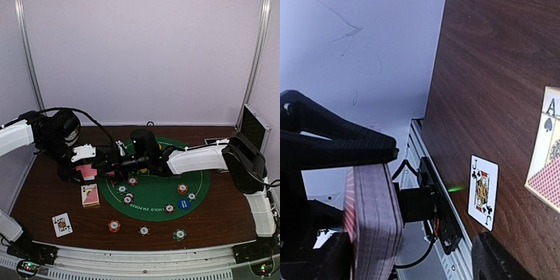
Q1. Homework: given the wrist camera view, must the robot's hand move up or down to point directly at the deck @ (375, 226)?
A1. up

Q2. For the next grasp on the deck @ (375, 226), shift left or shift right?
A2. left

